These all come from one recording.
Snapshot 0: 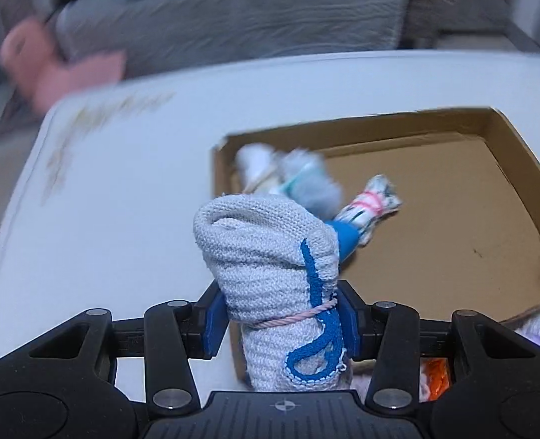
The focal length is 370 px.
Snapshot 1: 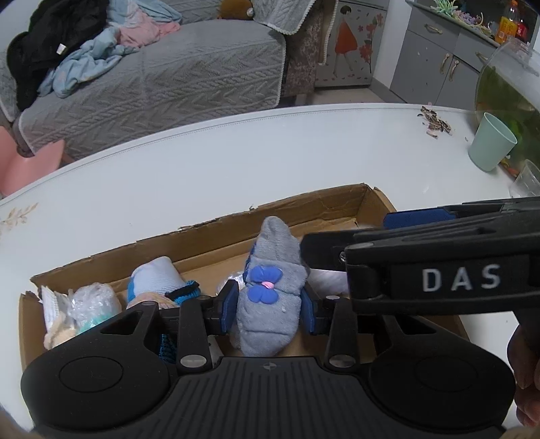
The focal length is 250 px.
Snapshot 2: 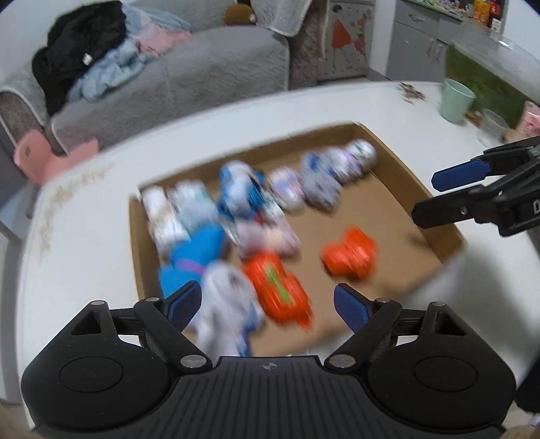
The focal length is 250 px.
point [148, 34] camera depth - 0.75 meters
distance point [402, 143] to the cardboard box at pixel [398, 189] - 0.13 meters
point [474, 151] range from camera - 0.37 meters
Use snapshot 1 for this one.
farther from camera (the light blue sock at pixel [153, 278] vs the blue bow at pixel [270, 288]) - the light blue sock
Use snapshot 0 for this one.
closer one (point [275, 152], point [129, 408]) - point [129, 408]
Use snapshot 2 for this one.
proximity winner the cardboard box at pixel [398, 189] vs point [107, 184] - the cardboard box at pixel [398, 189]
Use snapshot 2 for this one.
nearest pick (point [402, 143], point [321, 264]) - point [321, 264]
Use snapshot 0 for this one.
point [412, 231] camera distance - 0.34 meters
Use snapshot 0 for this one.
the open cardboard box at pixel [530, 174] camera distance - 0.33 meters
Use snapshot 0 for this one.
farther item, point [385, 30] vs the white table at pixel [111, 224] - point [385, 30]
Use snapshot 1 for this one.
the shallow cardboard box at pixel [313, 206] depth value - 0.21 meters
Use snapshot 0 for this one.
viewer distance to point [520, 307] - 0.29 meters
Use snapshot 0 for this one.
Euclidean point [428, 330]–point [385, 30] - 1.18 meters
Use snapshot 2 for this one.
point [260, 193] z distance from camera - 0.27 meters
